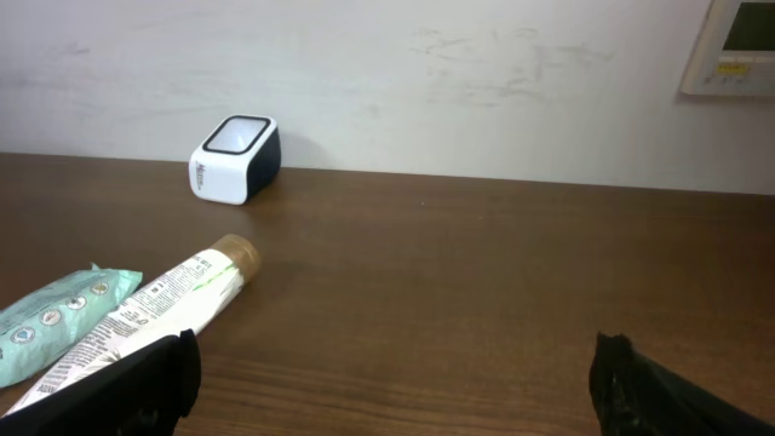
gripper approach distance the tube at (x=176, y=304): 176 mm
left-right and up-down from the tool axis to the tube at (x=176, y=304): left by 163 mm, down by 118 mm
